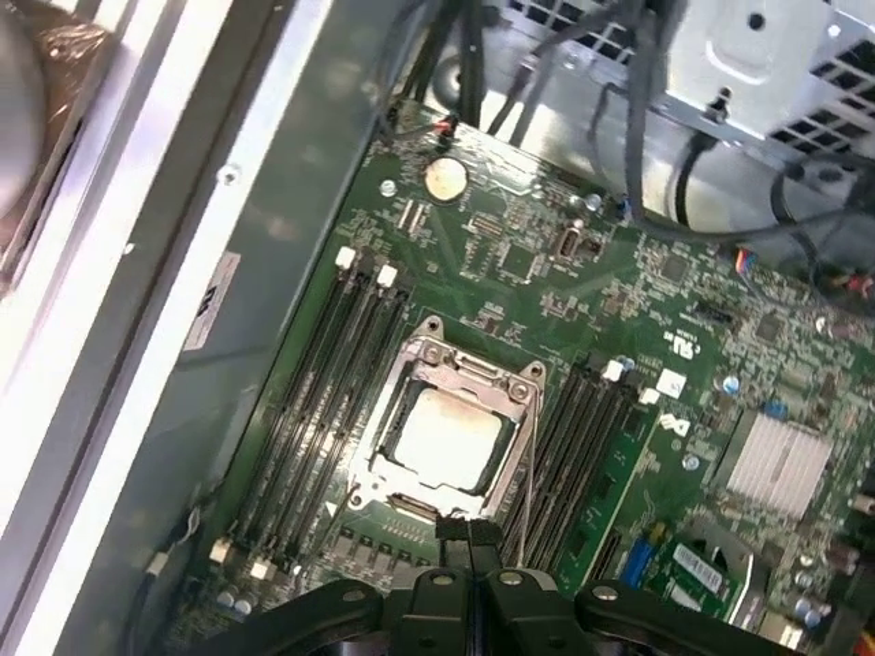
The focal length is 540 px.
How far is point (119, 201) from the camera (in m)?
0.282
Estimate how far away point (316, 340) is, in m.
0.262
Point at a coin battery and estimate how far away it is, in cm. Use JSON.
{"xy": [443, 176], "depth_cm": 26.0}
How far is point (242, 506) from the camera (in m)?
0.264
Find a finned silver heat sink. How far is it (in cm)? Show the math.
Position in the image: (778, 463)
Edge pixels: (763, 505), (798, 425)
Apparent size = sqrt((798 - 763)**2 + (505 - 425)**2) = 87 px
True size ~ 4.4 cm
Distance = focal length * true size / apparent size = 540 * 4.4 / 87 = 27.3 cm
